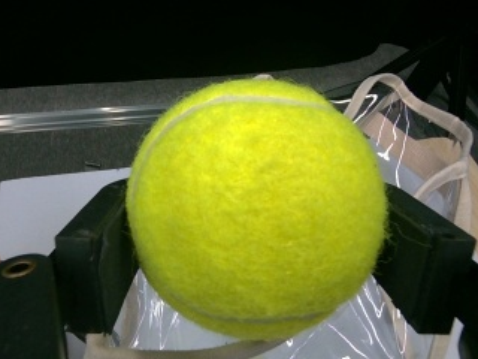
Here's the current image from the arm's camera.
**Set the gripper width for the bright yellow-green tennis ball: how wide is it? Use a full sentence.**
The physical width of the bright yellow-green tennis ball comes out to 6.0 cm.

